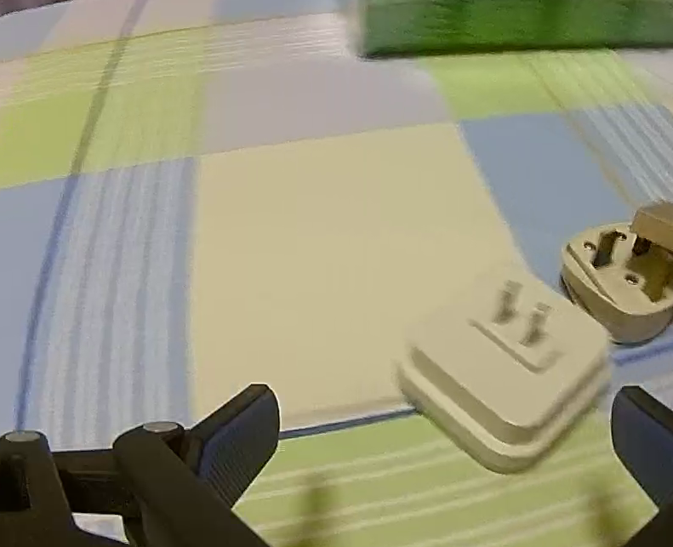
[request] Which would the camera see as farther away: the point at [266, 373] or the white adapter @ [505, 369]?
[reply] point at [266, 373]
[request] Between the grey plug @ [620, 287] and the point at [42, 19], what's closest to the camera?
[reply] grey plug @ [620, 287]
[request] How far are the counter @ [121, 229] and the grey plug @ [620, 287] from each other? I need it in centimetres. Leave out the unit.
[reply] 22.7
[request] Given the counter @ [121, 229] and the point at [86, 99], return the one closer to the camera.
[reply] counter @ [121, 229]
[request] The point at [61, 388] to the white adapter @ [505, 369], how far? I need it in centimetres. Leave out the unit.
[reply] 16.9
[request] Judging by depth only, is the point at [61, 388] nearer to the viewer than the point at [495, 381]? Return a boolean.
[reply] false
[request] I'm wondering how far the point at [86, 99] is from the point at [42, 19]. I need it in centimetres. Leave out the unit.
[reply] 17.9
[request] For the log: distance between the point at [382, 20] and the point at [266, 373]? I need it in centimetres. Leave out the unit.
[reply] 24.9
